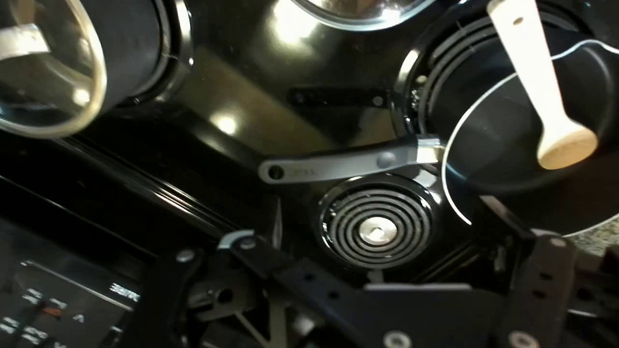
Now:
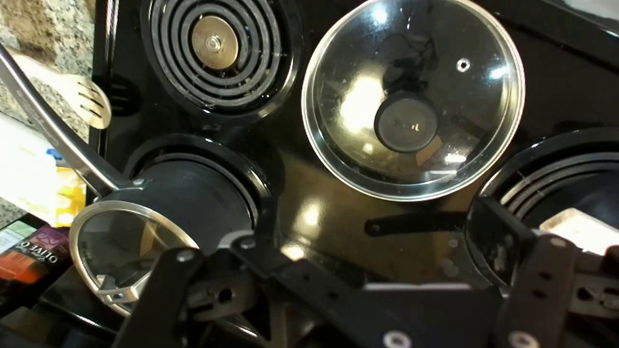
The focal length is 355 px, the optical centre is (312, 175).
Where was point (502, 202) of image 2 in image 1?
[434, 54]
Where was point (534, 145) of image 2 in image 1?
out of view
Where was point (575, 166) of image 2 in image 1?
hidden
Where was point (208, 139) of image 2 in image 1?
out of view
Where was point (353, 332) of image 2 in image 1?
on the gripper
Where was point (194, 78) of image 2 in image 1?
out of view
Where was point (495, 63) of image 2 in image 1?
out of view
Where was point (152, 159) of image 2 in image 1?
out of view
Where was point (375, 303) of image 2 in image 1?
on the gripper
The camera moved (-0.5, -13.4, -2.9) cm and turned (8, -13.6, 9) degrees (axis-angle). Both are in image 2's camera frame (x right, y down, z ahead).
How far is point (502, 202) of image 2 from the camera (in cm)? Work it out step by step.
Match in image 1: (434, 54)
Lens distortion: small
Without the rotation = (434, 54) rotated by (-8, 13.6, -9) degrees = (511, 72)
Shift in y = 72 − 202 = -130 px
Pixels from centre = 72 − 175 = -103 px
Depth = (focal length × move down − pixels from centre × move ahead) / shift = (355 × (-13.4) − (-103) × (-2.9)) / (-130) = (-4757 − 298.7) / (-130) = -5055.7 / (-130) = 38.9 cm
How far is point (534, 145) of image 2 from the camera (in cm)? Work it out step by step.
Match in image 1: out of view, so can't triangulate
Estimated depth ≈ 36.2 cm
